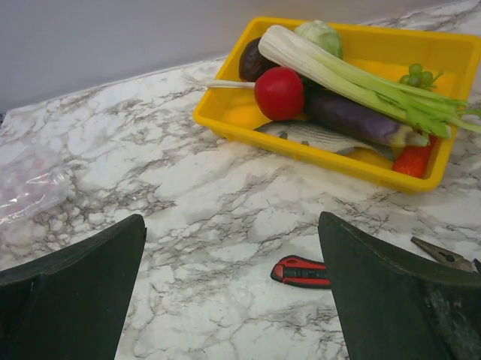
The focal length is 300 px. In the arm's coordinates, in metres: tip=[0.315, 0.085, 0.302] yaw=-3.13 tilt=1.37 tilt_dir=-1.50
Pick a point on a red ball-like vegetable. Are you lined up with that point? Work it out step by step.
Red ball-like vegetable: pixel (279, 88)
Going straight down, the gripper lands at: (301, 292)
Error right in the picture ≈ 0.009 m, after correcting for the viewing angle (in raw pixels, the point is left of the landing spot)
Error up in the picture ≈ 0.261 m
Picture right, in the arm's axes = (cos(yaw), sin(yaw)) = (cos(-3.13), sin(-3.13)) = (-1.000, -0.012)
Picture up, in the arm's axes = (-sin(yaw), cos(yaw)) = (0.012, -1.000)
Move = error right * picture right + error up * picture up = 0.009 * (-1.000, -0.012) + 0.261 * (0.012, -1.000) = (-0.006, -0.261) m
Goal = tip + move = (0.315, 0.085) + (-0.006, -0.261) = (0.309, -0.176) m
Length of the move = sqrt((-0.006)^2 + (-0.261)^2) = 0.261 m
Lined up (within 0.02 m)? 0.261 >= 0.02, so no
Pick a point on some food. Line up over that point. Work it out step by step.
Food: pixel (310, 134)
Going straight down, the gripper lands at: (301, 292)
Error right in the picture ≈ 0.040 m
Error up in the picture ≈ 0.218 m
Picture right, in the arm's axes = (cos(yaw), sin(yaw)) = (cos(-3.13), sin(-3.13)) = (-1.000, -0.012)
Picture up, in the arm's axes = (-sin(yaw), cos(yaw)) = (0.012, -1.000)
Move = error right * picture right + error up * picture up = 0.040 * (-1.000, -0.012) + 0.218 * (0.012, -1.000) = (-0.037, -0.218) m
Goal = tip + move = (0.315, 0.085) + (-0.037, -0.218) = (0.278, -0.133) m
Length of the move = sqrt((-0.037)^2 + (-0.218)^2) = 0.221 m
Lined up to begin with (within 0.02 m)? 0.221 >= 0.02, so no
